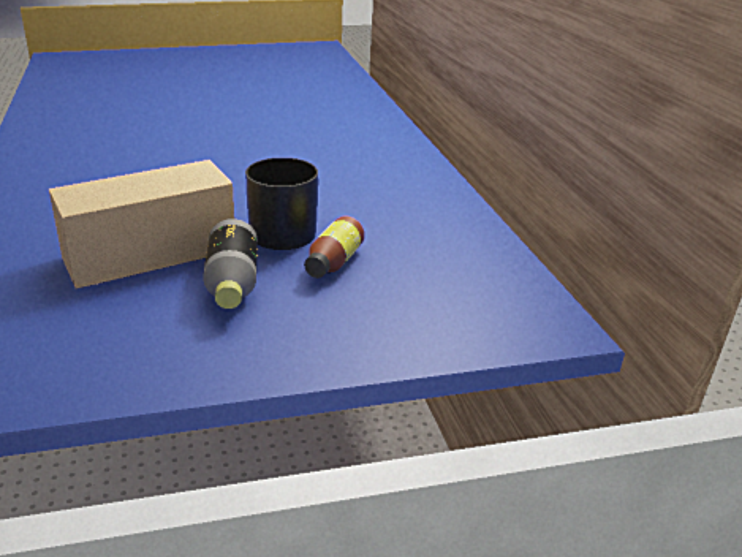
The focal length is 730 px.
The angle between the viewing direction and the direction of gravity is 58 deg.
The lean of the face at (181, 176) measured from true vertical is 90 deg.
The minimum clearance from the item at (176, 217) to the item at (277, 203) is 2.8 cm.
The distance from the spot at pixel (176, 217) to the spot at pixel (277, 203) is 13.2 cm.
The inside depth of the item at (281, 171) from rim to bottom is 8.9 cm.
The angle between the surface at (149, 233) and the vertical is 0 deg.
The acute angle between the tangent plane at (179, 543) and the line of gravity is 0 deg.
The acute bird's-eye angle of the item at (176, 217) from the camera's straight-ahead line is 57 deg.
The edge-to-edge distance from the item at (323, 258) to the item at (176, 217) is 10.7 cm.
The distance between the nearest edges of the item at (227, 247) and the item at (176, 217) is 1.2 cm.
